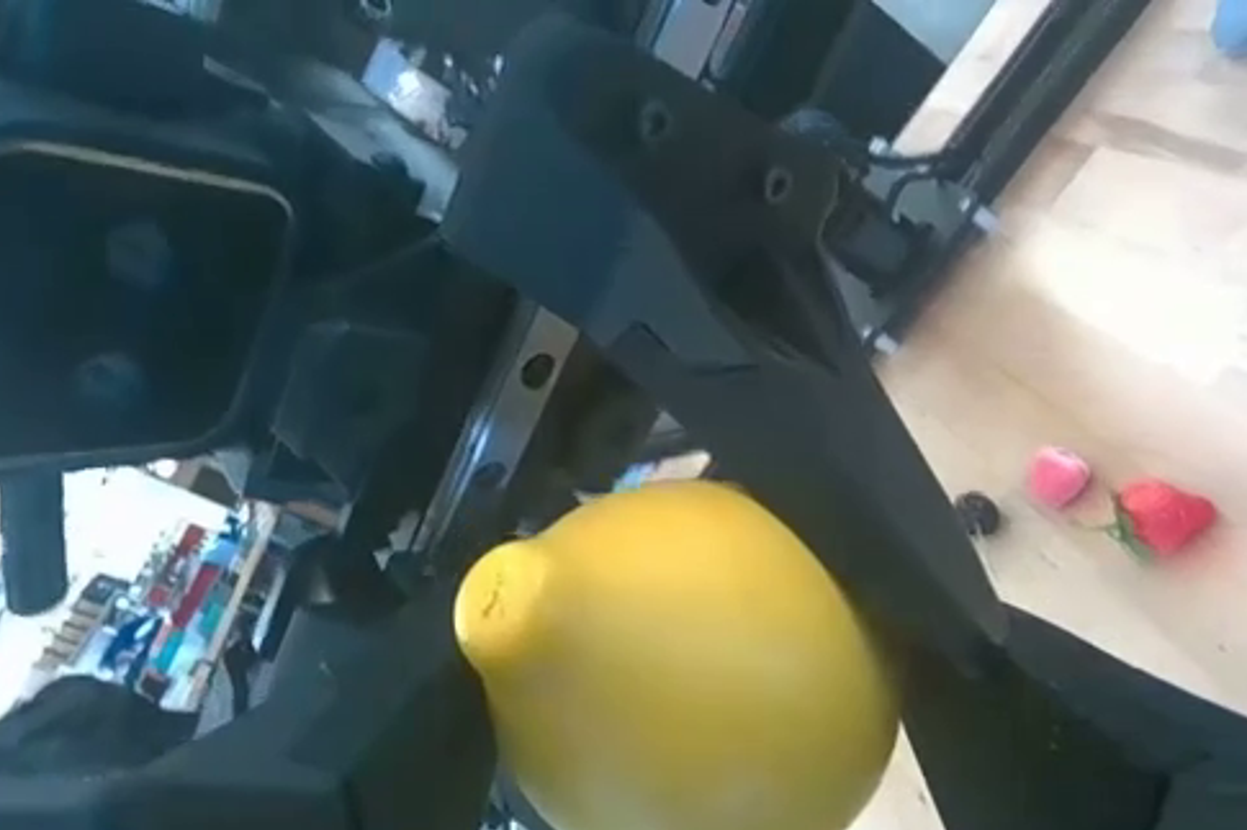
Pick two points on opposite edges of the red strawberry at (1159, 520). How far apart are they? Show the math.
Actual size ≈ 3.1 cm
Edges: (1146, 554), (1173, 487)
Size in pixels = √((1173 − 1146)² + (554 − 487)²) = 72 px
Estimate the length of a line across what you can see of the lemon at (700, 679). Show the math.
Actual size ≈ 4.0 cm
Edges: (512, 771), (850, 607)
Size in pixels = √((850 − 512)² + (771 − 607)²) = 376 px
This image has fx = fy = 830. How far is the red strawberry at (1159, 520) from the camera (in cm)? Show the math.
Depth = focal length × actual size ÷ size in pixels = 830 × 3.1 ÷ 72 = 35.7 cm
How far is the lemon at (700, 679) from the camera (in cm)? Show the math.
Depth = focal length × actual size ÷ size in pixels = 830 × 4.0 ÷ 376 = 8.8 cm
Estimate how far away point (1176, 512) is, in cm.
35.2
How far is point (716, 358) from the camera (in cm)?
9.3
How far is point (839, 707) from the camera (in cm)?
8.7
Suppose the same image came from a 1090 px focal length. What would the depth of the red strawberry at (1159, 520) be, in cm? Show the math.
Depth = focal length × actual size ÷ size in pixels = 1090 × 3.1 ÷ 72 = 46.9 cm
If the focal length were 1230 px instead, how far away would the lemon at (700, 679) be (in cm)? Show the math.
Depth = focal length × actual size ÷ size in pixels = 1230 × 4.0 ÷ 376 = 13.1 cm
